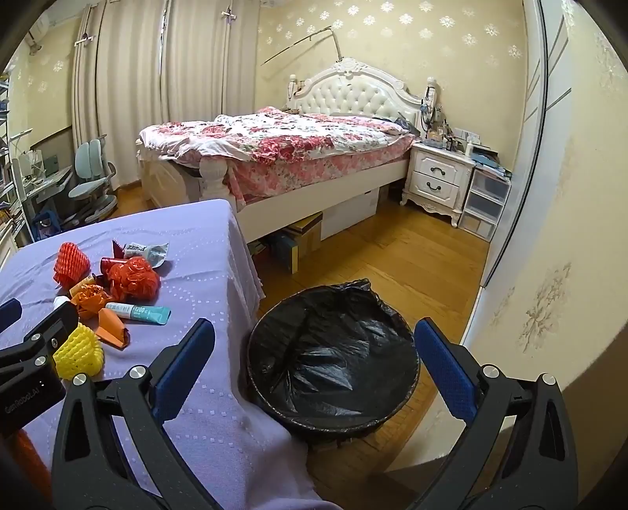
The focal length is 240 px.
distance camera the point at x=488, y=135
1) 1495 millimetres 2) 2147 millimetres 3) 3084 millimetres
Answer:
1
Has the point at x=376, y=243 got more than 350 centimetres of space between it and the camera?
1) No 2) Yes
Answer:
1
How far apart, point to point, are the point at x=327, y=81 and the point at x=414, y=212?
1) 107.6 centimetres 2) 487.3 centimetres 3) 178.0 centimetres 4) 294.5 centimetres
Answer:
3
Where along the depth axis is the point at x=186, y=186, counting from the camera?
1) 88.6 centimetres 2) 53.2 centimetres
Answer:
1
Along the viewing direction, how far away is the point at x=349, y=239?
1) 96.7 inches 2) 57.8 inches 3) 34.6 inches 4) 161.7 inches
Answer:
2
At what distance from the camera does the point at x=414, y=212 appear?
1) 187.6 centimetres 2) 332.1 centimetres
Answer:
1
